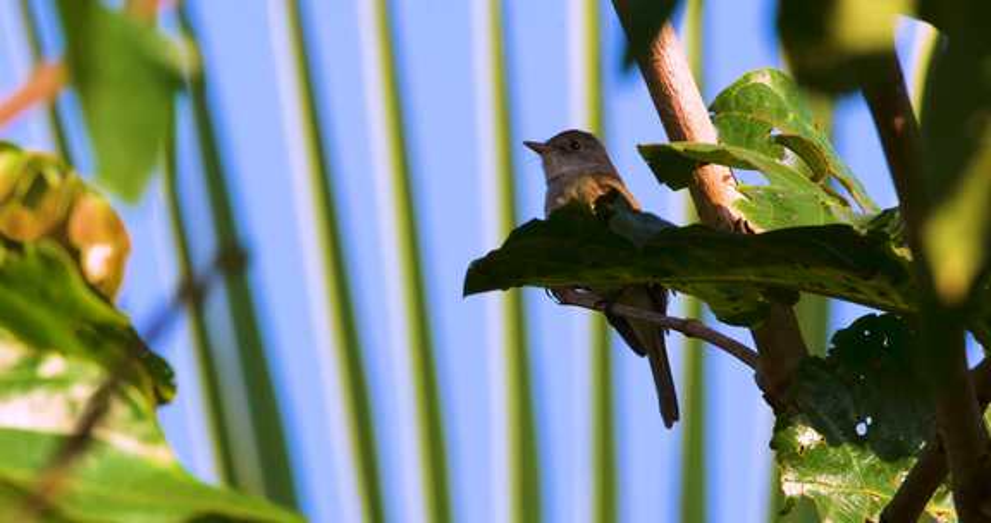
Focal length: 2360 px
Q: Is it more than 3000 mm from the camera to the brown branch at pixel (x=663, y=322)? Format: JSON
A: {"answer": false}
Q: Depth-wise, how much farther is the spot at (x=23, y=214) than the spot at (x=950, y=157)? [millimetres] Format: JSON
A: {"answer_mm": 186}
Q: Camera-wise, the spot at (x=670, y=105) or the spot at (x=866, y=14), which is closer? Format: JSON
A: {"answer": "spot at (x=866, y=14)"}
Q: How far apart, point to point, are the green leaf at pixel (x=699, y=262) and the thin twig at pixel (x=713, y=190)? [millimetres] Format: JSON
A: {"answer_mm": 95}
Q: From the camera, how far is the green leaf at pixel (x=699, y=262)? [millimetres] Format: JSON
A: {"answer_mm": 1066}
Q: Estimate depth: the thin twig at pixel (x=713, y=190). [millimetres] Format: JSON
A: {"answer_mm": 1153}
Q: Distance between the spot at (x=950, y=157) and the brown branch at pixel (x=663, y=322) please
[millimetres] Format: JSON
A: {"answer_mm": 468}
